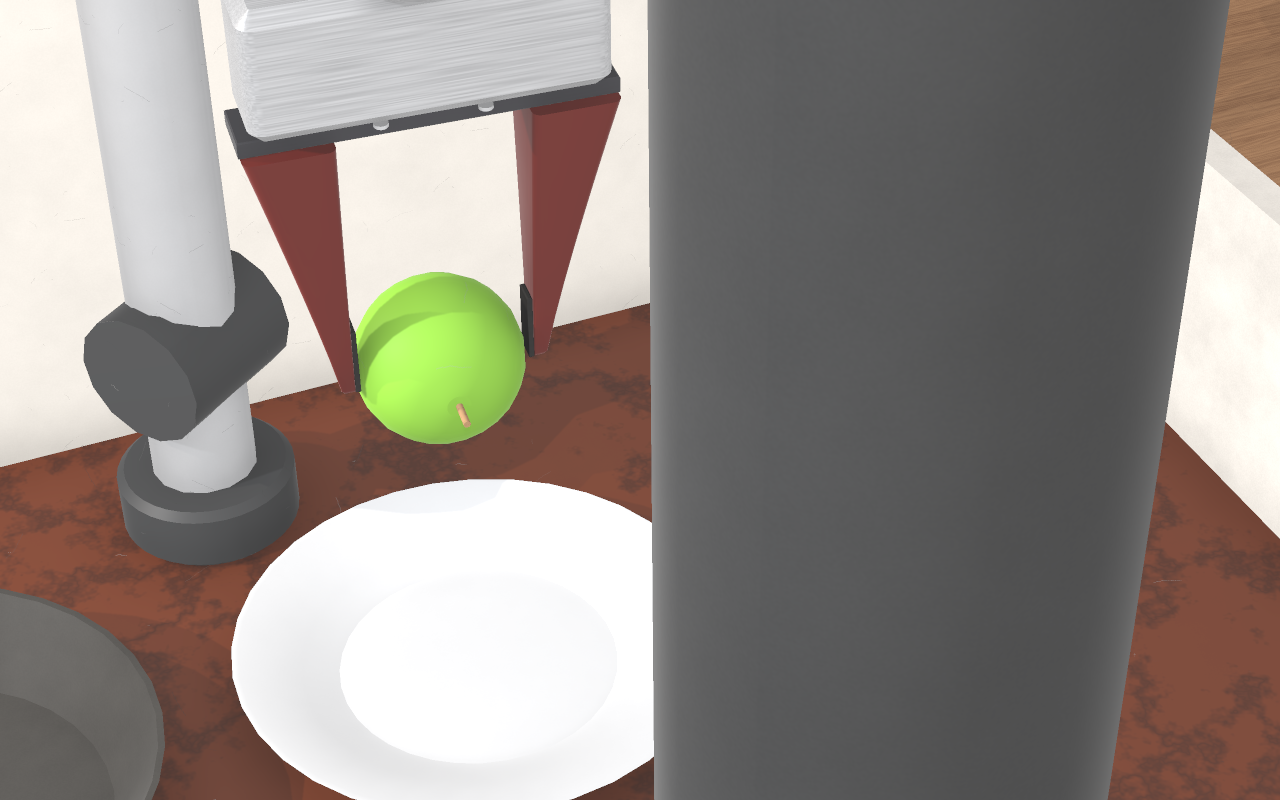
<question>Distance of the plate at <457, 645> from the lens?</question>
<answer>Around 115.7 centimetres.</answer>
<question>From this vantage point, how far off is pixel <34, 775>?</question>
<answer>Around 109.1 centimetres.</answer>
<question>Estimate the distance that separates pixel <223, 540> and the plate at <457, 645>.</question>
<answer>Around 13.5 centimetres.</answer>
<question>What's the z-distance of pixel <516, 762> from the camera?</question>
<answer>Around 109.4 centimetres.</answer>
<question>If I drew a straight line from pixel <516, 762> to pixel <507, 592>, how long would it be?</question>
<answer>Around 11.7 centimetres.</answer>
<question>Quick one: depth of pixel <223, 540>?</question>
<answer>Around 119.8 centimetres.</answer>
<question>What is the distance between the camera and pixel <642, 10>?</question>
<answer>Around 127.2 centimetres.</answer>
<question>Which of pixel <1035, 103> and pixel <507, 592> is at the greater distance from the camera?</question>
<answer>Pixel <507, 592>.</answer>
